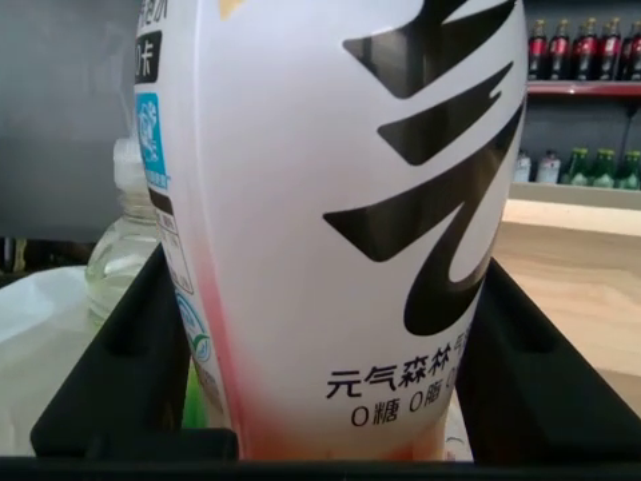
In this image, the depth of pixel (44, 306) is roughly 17.9cm.
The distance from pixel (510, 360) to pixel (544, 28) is 173.9cm.
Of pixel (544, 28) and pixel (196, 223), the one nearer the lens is pixel (196, 223).
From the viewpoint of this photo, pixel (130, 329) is 8.3cm away.
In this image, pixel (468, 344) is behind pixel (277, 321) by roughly 2.8cm.
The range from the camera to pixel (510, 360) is 8.0cm.
